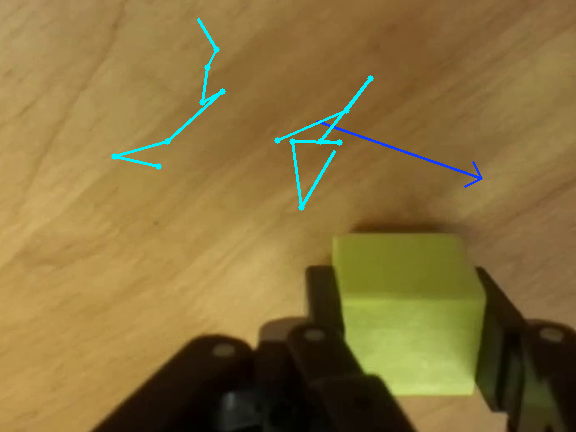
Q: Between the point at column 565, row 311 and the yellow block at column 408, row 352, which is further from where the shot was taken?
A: the point at column 565, row 311
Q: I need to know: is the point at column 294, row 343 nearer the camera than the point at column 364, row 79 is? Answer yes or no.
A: yes
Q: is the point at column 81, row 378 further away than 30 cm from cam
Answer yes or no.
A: no
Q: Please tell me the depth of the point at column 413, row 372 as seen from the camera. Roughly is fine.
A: around 15 cm
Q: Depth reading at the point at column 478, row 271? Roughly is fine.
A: around 16 cm
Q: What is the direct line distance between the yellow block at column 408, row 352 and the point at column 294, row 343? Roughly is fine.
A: around 4 cm
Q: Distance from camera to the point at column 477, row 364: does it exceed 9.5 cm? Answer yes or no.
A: yes
